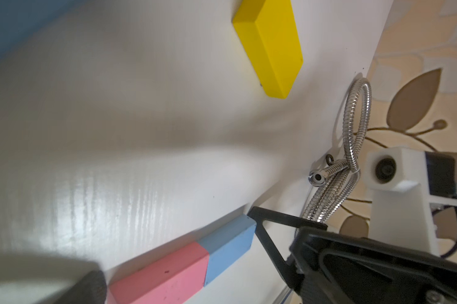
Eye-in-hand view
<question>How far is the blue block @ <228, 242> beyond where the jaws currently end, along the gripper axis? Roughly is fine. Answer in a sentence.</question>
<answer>Along the tool axis, the blue block @ <228, 242> sits beyond the tool tip by 5 centimeters.</answer>
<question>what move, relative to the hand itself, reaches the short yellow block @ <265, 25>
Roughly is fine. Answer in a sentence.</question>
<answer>Relative to the jaws and in their own frame, the short yellow block @ <265, 25> is 3 centimeters to the right, 10 centimeters up and 6 centimeters forward.</answer>
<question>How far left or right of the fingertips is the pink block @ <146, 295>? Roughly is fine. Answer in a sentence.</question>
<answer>The left/right gap between the gripper fingers and the pink block @ <146, 295> measures 3 centimeters to the left.</answer>
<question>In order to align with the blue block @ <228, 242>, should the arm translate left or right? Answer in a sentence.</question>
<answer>From the hand's current position, the blue block @ <228, 242> is to the right.</answer>
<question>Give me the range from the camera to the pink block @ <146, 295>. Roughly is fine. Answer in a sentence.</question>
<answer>The z-distance from the camera to the pink block @ <146, 295> is 10 centimeters.</answer>
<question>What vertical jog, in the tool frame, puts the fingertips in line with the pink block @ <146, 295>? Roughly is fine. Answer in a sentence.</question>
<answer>In the end effector frame, the vertical misalignment between the approach axis and the pink block @ <146, 295> is 1 centimeter down.</answer>
